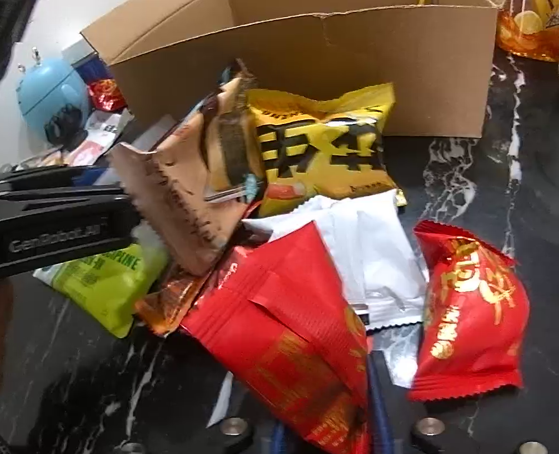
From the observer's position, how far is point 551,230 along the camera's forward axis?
0.13 meters

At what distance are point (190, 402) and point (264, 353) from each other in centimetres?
8.4

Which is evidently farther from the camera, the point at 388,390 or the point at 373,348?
the point at 373,348

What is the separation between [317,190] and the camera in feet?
0.52

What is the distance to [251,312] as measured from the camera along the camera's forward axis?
0.235 feet

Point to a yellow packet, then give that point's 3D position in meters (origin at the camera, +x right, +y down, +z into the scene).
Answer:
(323,142), at (0.019, -0.038, 0.151)

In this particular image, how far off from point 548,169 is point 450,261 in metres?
0.12

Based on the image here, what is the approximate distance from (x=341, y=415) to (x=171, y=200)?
0.309 ft

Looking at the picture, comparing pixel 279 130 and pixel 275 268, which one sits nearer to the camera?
pixel 275 268

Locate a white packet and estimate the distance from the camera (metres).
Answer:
[373, 253], 0.130 metres

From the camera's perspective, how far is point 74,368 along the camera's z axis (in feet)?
0.52

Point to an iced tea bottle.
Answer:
(534, 3)

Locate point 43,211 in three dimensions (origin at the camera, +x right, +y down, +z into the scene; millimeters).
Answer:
(-75, -7, 90)

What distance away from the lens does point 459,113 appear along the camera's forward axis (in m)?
0.17

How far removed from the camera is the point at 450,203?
0.16 m

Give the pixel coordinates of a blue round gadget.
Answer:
(45, 86)

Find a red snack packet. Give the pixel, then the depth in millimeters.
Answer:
(295,342), 74 millimeters

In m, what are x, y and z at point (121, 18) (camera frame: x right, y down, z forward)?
(-0.126, -0.163, 0.209)

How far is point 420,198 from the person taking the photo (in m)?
0.17

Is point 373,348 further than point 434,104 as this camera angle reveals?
No

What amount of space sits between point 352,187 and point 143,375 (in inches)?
5.24

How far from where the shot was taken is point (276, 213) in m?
0.17
